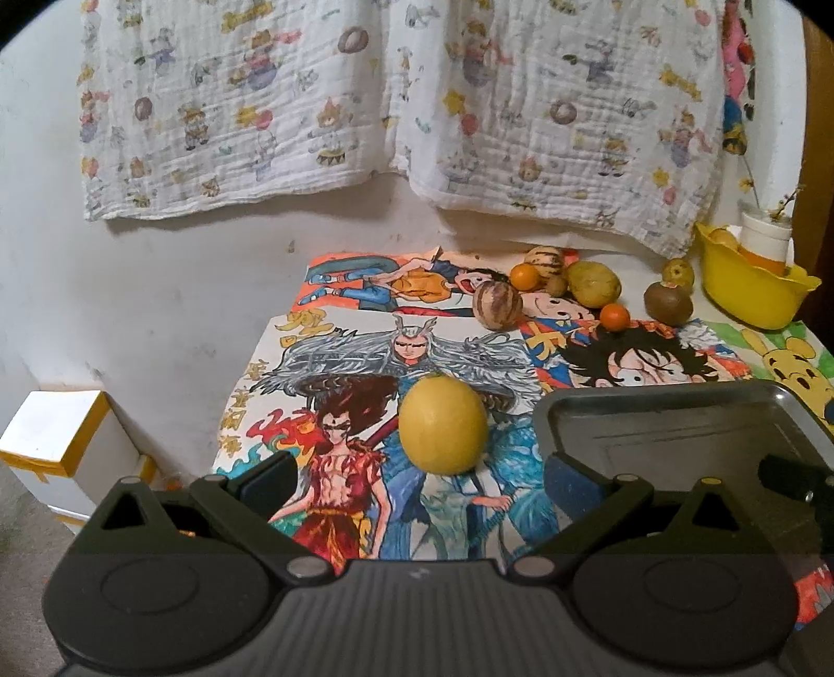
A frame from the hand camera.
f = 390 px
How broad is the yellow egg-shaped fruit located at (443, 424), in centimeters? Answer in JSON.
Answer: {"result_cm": 5.7}
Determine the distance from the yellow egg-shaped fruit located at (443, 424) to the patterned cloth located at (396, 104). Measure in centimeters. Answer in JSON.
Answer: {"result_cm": 37.4}
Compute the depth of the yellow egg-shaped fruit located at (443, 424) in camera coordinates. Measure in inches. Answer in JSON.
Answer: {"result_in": 8.6}
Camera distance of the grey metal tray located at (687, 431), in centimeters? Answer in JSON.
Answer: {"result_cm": 25.7}
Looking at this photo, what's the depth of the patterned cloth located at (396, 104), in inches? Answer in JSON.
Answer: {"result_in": 14.9}
